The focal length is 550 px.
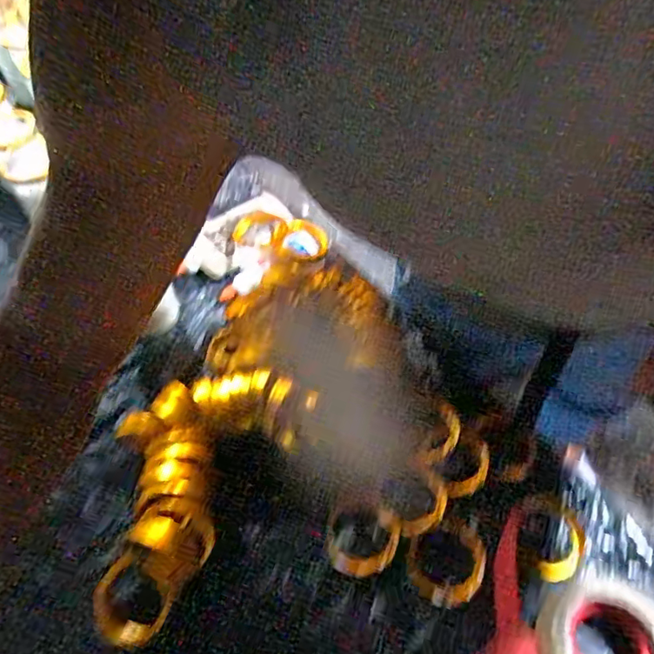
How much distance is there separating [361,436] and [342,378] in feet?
0.206

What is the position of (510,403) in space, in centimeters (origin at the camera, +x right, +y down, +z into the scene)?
(19.7, 8.1, 59.4)

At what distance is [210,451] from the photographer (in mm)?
543

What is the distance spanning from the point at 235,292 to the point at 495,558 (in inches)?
16.34

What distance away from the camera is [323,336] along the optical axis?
1.975ft

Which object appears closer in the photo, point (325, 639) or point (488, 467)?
point (325, 639)

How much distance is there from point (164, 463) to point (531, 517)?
0.367m

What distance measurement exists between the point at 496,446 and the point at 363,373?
6.27 inches

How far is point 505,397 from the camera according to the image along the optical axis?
596mm

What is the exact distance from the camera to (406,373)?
60.5 cm

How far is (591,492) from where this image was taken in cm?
57.6

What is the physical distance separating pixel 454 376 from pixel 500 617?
0.776 feet

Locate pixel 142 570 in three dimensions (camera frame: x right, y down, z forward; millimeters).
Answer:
(-164, 216, 493)

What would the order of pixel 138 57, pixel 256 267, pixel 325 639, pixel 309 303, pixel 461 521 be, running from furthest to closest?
1. pixel 256 267
2. pixel 309 303
3. pixel 461 521
4. pixel 325 639
5. pixel 138 57

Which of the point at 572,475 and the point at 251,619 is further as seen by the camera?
the point at 572,475

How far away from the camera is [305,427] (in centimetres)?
56.5

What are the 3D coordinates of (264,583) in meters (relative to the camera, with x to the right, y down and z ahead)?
(-0.057, 0.237, 0.511)

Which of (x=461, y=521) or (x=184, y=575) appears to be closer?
(x=184, y=575)

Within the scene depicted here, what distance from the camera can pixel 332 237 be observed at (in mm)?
723

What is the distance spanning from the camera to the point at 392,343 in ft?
2.009

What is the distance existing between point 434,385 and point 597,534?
0.216 m

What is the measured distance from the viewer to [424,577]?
52.7cm

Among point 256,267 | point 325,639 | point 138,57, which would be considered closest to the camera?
point 138,57
